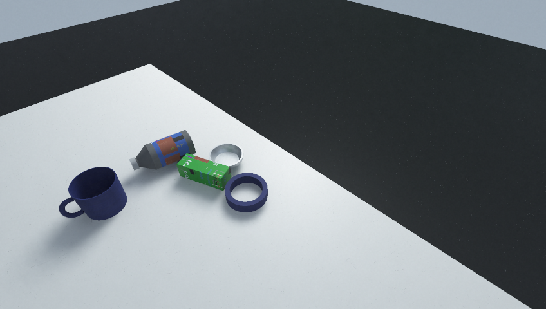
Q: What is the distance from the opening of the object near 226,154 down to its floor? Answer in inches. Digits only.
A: 0.8
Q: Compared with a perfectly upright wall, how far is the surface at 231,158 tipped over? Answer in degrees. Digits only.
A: 90
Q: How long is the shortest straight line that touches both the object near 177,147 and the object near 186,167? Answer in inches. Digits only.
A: 0.5
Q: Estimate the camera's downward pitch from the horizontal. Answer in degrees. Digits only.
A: 43
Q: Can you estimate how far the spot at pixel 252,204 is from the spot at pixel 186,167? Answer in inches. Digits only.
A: 7.4
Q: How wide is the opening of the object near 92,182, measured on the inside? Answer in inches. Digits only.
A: 3.5
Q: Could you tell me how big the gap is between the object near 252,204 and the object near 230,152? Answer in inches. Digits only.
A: 1.3
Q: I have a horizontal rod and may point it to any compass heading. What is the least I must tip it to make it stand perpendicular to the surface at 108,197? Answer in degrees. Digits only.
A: 1
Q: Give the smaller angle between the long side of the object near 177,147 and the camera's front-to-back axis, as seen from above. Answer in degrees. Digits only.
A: 55
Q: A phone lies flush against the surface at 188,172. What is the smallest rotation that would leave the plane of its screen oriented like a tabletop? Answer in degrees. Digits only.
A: 90
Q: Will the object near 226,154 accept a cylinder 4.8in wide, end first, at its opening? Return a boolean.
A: false
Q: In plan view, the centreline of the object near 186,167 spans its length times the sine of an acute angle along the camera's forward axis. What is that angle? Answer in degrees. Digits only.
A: 22
